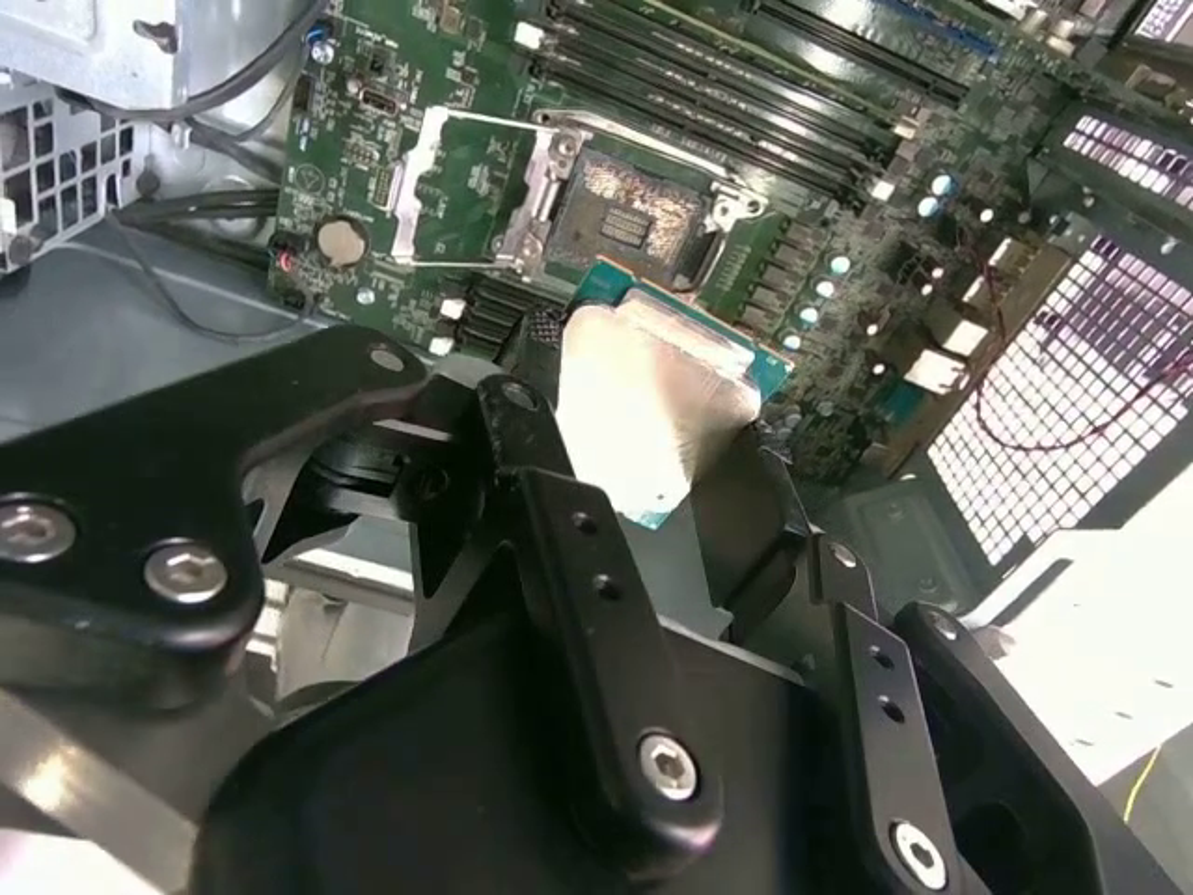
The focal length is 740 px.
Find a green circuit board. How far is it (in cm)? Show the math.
Location: (834, 107)
Endpoints: (336, 52), (977, 270)
Apparent size = sqrt((977 - 336)^2 + (270 - 52)^2) = 677 px
Real size: about 27.7 cm
Depth = focal length * real size / apparent size = 740 * 27.7 / 677 = 30.3 cm
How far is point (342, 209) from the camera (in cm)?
31.8
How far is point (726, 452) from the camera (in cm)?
15.2
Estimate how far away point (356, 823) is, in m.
0.054
